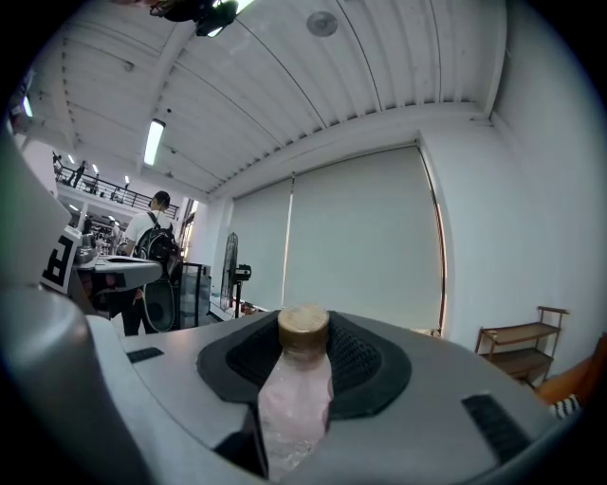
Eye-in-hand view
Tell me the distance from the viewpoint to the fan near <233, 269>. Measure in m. approx. 1.243 m
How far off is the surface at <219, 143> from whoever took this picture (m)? approx. 1.805 m
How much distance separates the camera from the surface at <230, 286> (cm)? approx. 120.9 cm
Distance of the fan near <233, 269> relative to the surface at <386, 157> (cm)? approx. 205.5 cm
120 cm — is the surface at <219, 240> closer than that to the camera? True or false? false
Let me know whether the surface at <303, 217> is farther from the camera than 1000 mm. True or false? true
